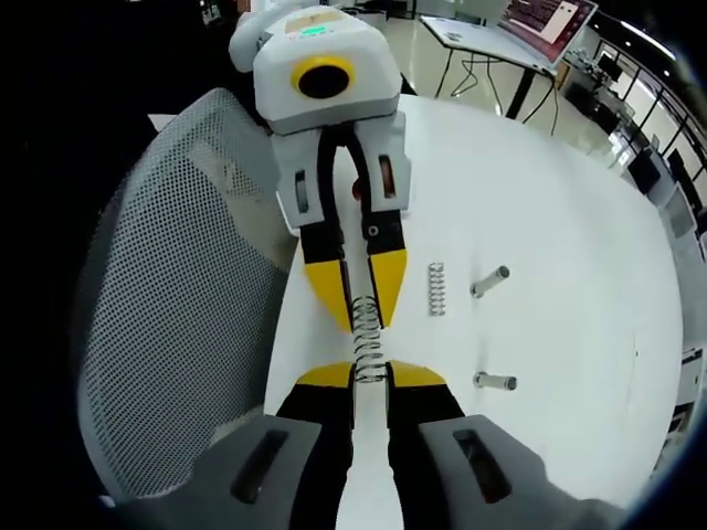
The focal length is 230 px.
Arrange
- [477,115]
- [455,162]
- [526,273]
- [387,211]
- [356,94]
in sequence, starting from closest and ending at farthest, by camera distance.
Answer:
[356,94]
[387,211]
[526,273]
[455,162]
[477,115]

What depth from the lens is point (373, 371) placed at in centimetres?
12.3

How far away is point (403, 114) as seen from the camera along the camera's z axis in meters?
0.119

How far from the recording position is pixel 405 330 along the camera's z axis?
211 millimetres

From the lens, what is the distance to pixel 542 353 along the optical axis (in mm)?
189

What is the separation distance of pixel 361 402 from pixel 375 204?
0.556 ft

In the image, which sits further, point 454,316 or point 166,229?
point 454,316

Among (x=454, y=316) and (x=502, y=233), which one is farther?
(x=502, y=233)

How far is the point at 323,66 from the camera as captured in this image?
6.7cm

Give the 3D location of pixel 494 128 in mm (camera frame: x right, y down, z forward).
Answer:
(253, -253, 339)

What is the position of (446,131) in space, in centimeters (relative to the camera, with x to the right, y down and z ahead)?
(14.2, -21.6, 32.7)

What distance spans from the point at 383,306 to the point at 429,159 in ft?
0.821

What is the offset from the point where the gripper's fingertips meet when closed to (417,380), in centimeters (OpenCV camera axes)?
(1.9, -1.3, -3.9)

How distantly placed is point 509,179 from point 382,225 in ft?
0.928

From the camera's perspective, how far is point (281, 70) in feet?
0.225

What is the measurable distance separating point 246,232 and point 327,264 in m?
0.131

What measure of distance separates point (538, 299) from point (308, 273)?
0.255 meters

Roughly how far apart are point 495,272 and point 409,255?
9.3 centimetres

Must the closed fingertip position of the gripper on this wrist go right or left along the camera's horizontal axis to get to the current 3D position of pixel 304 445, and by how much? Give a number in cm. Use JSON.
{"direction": "left", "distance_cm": 1.9}

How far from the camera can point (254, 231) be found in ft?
0.743

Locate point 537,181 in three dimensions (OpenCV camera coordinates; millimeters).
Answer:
(289, -131, 287)

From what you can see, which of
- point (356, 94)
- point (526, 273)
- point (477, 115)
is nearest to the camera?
point (356, 94)

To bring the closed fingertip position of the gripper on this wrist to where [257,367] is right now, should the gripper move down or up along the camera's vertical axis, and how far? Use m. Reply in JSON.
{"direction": "down", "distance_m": 0.056}

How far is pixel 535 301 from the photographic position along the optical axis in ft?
0.703

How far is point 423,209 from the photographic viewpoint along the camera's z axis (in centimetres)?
26.5

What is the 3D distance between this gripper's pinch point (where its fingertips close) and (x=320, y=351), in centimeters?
9.3

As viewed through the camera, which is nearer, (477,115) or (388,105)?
(388,105)
